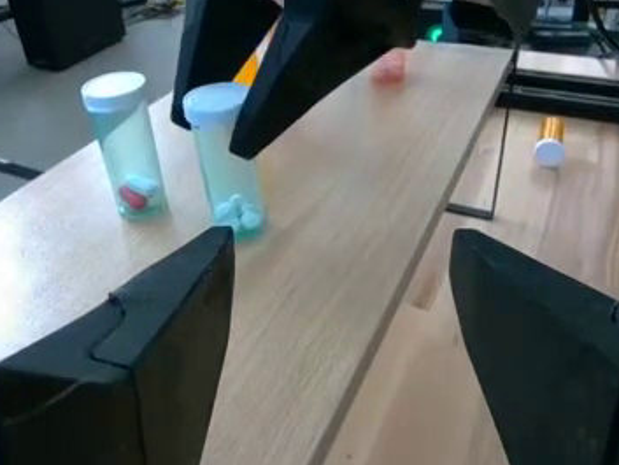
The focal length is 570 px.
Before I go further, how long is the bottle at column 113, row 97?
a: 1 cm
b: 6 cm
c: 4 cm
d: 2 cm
b
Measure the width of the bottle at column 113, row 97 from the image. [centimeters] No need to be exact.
2 cm
